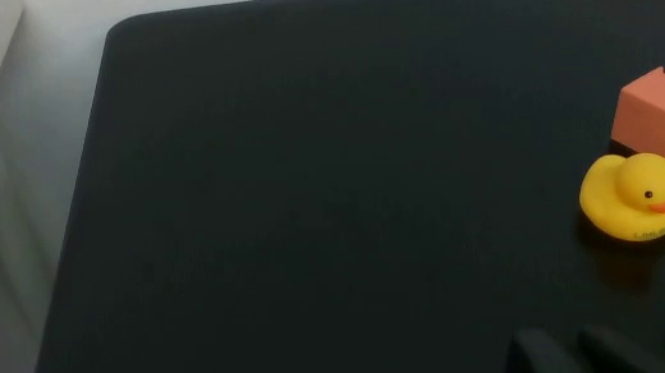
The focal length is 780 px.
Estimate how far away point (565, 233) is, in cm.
43.9
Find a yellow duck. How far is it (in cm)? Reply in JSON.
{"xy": [628, 193], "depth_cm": 42.0}
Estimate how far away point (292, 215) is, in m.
0.474
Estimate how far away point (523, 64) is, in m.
0.584
